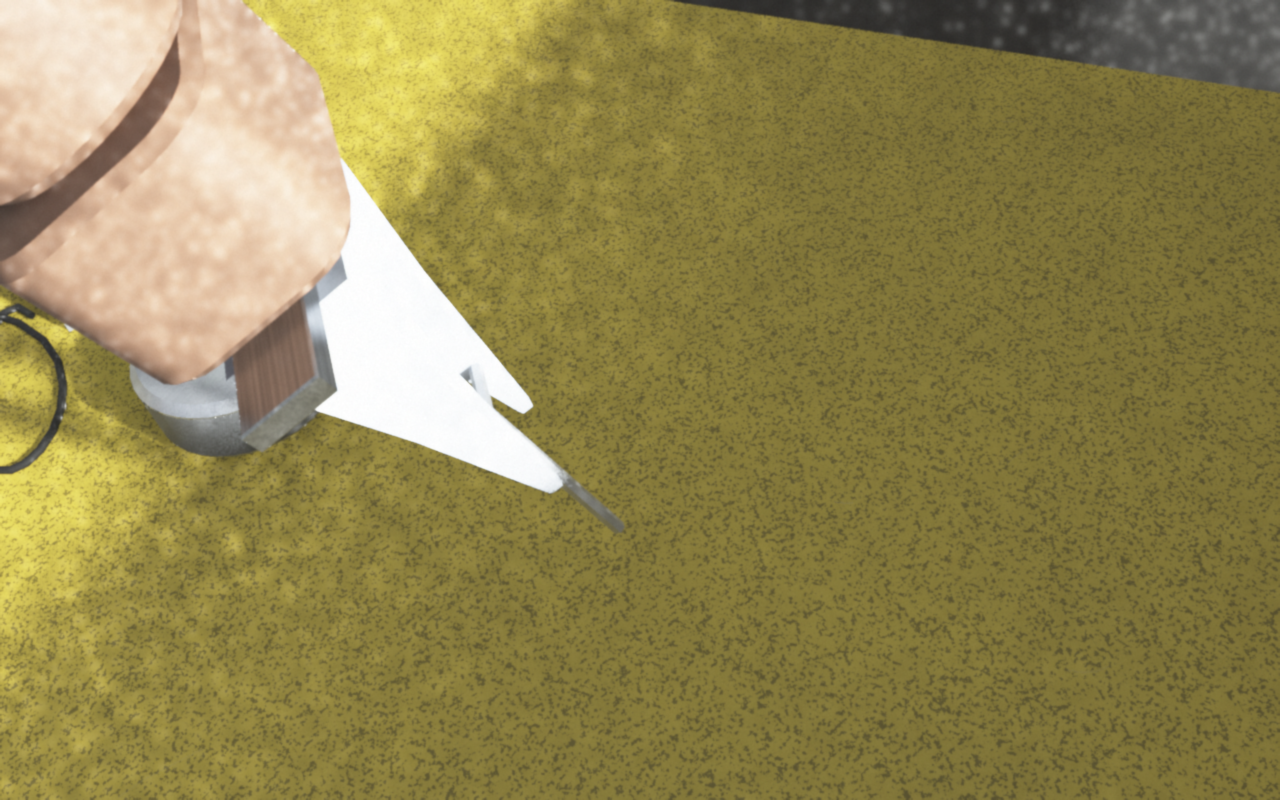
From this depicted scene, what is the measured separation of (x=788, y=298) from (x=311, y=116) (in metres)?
0.312

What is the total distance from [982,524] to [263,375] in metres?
0.299

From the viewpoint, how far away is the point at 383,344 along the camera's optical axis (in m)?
0.257

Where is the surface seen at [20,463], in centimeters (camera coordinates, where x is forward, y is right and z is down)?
(51.8, -27.3, 2.8)

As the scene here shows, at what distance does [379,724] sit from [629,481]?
0.438 ft

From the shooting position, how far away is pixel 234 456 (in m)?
0.505

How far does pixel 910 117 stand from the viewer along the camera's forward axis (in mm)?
601

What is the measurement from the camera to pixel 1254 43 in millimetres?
707

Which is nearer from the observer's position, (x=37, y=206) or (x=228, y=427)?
(x=37, y=206)

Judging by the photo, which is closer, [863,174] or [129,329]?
[129,329]

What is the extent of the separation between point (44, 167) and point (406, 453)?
0.296 meters

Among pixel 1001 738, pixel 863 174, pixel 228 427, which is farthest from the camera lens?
pixel 863 174

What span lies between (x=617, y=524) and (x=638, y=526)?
0.372ft

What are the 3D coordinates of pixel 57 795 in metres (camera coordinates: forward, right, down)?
(0.418, -0.207, 0.140)

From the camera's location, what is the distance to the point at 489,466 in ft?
1.001

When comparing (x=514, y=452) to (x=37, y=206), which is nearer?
(x=37, y=206)

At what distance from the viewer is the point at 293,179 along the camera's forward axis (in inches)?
8.74

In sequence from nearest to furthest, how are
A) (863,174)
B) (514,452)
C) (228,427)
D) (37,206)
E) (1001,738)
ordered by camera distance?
1. (37,206)
2. (514,452)
3. (1001,738)
4. (228,427)
5. (863,174)

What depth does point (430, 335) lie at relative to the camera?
321mm

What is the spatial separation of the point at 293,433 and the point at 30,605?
0.401 feet

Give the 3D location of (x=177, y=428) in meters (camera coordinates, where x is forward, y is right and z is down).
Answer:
(0.495, -0.194, 0.012)

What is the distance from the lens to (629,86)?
64.8 centimetres

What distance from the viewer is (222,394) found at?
0.486m
